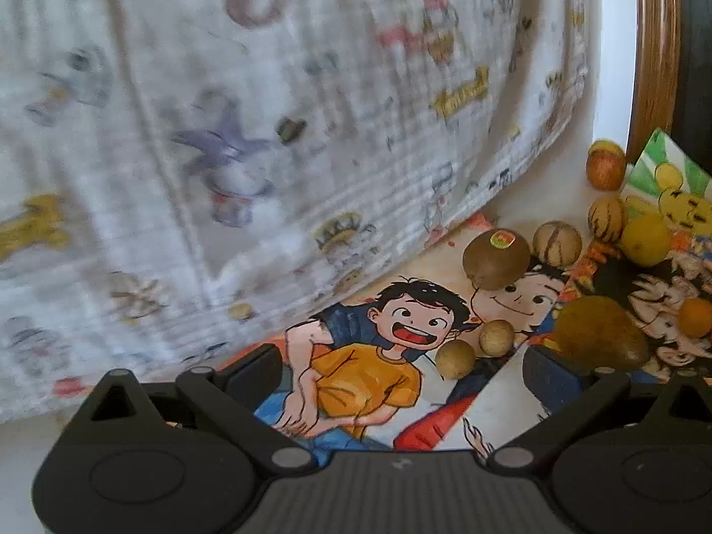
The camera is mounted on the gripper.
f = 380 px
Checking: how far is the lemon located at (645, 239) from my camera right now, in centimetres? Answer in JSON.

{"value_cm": 32.7}

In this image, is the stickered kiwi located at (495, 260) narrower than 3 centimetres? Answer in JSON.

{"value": false}

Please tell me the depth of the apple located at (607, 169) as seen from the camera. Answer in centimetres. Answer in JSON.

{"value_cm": 48.8}

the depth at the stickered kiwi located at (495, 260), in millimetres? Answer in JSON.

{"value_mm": 309}

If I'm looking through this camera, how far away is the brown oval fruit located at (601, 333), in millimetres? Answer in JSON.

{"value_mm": 223}

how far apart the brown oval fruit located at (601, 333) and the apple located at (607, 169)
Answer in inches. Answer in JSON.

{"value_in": 14.2}

